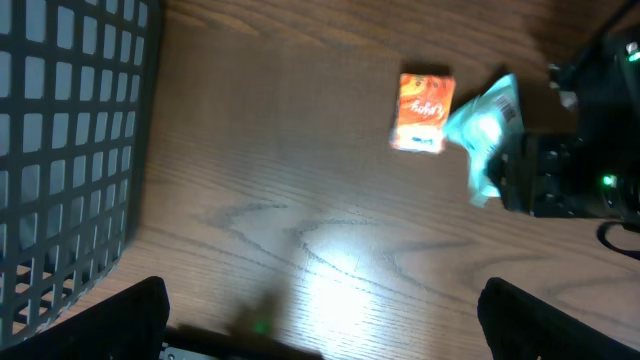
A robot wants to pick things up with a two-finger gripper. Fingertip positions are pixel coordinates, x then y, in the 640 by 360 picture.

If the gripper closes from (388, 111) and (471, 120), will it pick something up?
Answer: No

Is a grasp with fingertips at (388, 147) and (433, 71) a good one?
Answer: Yes

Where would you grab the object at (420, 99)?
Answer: [[384, 110], [450, 116]]

